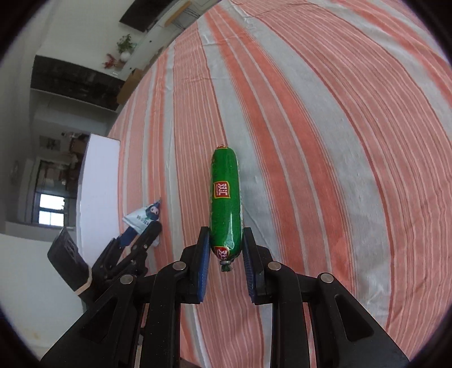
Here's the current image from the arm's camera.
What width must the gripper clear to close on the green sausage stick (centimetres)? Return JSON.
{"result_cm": 2.0}
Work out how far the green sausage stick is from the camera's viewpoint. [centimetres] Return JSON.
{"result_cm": 11.4}
